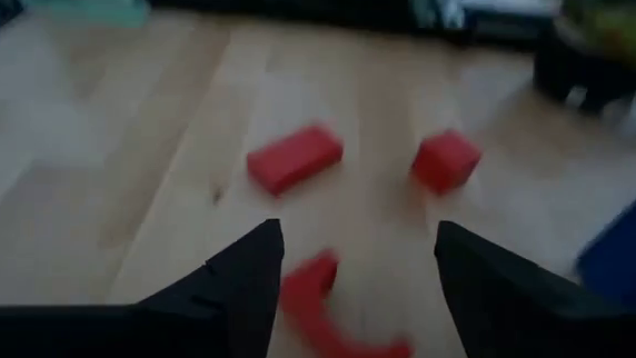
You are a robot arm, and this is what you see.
(1) Give the depth of pixel (164, 136) relative to the camera. Measure in centimeters. A rough figure will do.
Solution: 26
(2) Give the depth of pixel (120, 167) relative to the camera. Measure in centimeters. A rough figure will do.
Solution: 24
(3) Give the depth of pixel (225, 160) relative to the camera. Measure in centimeters. A rough figure will do.
Solution: 25
(4) Give the depth of pixel (247, 163) relative to the camera. Measure in centimeters. A rough figure will do.
Solution: 24
(5) Give the depth of pixel (110, 81) relative to the camera. Measure in centimeters. A rough figure will do.
Solution: 29
